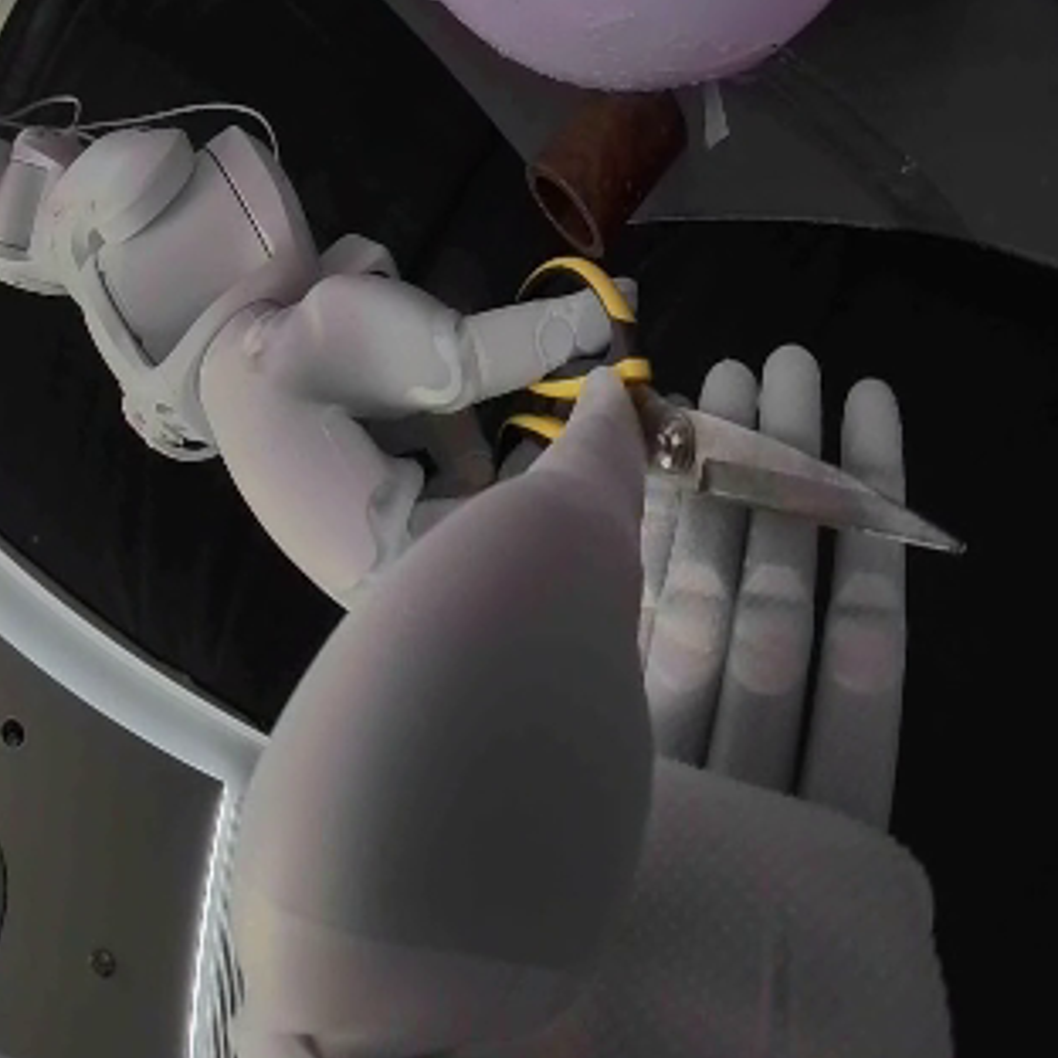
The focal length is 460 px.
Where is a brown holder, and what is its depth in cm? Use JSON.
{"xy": [612, 154], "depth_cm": 28.7}
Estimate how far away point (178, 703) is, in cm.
121.0
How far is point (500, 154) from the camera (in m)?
1.041
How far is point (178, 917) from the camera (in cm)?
84.3
